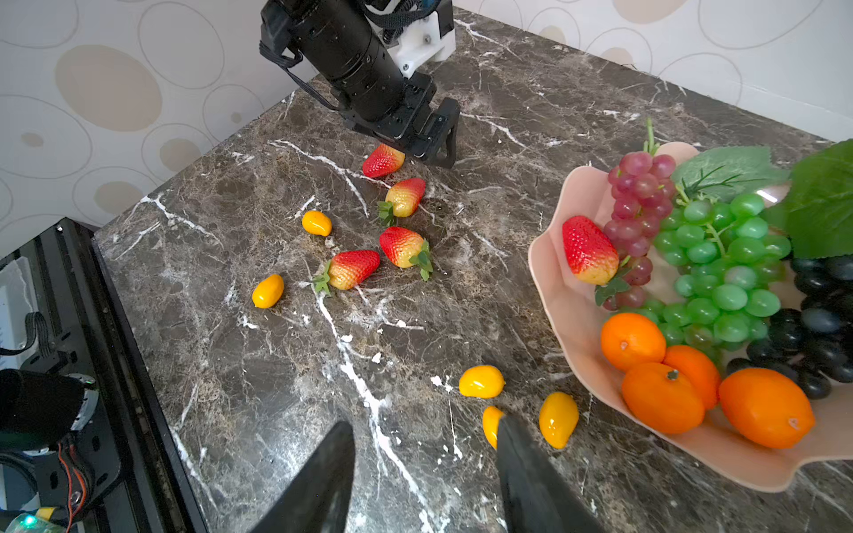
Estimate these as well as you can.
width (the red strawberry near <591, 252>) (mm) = 38
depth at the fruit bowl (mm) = 176
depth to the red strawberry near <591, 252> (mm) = 254
